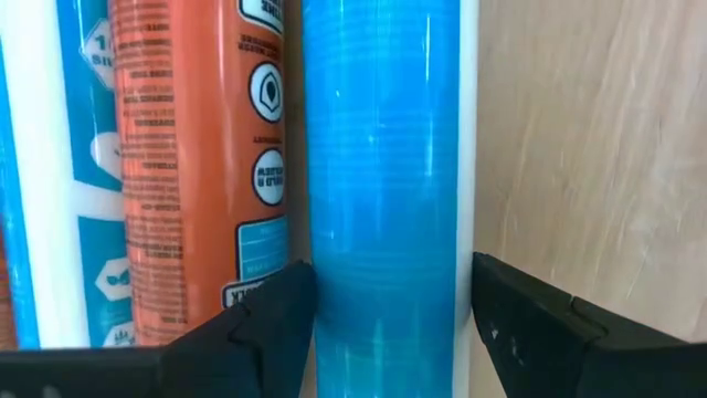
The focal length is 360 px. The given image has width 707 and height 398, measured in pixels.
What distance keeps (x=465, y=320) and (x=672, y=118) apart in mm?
78

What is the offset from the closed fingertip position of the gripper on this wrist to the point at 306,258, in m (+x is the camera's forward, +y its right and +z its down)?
(0.008, -0.026, -0.001)

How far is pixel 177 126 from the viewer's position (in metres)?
0.081

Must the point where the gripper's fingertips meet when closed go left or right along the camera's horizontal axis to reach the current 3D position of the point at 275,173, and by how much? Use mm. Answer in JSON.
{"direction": "left", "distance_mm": 31}

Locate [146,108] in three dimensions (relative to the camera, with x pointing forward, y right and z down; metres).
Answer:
(0.080, -0.048, -0.021)

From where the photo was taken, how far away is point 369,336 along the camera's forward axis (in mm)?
84

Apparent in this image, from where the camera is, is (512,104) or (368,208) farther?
(512,104)

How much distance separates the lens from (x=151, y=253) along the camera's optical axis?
0.085 m

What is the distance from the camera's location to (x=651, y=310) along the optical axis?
0.346 feet

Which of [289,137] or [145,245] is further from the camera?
[289,137]

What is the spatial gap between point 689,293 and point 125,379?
13.8 centimetres

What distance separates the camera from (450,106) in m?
0.078

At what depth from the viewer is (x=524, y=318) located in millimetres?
75

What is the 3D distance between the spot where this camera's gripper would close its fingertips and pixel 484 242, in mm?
30

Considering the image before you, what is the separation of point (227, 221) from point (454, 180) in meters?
0.054

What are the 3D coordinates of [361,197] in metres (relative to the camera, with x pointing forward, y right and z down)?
(0.081, 0.001, -0.001)

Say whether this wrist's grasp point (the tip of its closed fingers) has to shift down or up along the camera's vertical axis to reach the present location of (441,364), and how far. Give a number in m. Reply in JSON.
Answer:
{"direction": "down", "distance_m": 0.020}

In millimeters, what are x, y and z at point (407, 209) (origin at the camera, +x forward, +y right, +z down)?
(79, 11, 2)

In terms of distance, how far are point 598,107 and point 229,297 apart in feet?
0.362

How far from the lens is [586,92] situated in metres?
0.098

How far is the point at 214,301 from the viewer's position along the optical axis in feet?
0.288

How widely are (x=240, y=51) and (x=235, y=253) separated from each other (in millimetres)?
48

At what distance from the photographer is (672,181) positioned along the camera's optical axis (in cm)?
9.8

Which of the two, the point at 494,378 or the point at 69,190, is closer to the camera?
the point at 69,190

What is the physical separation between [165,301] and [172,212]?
0.022 m
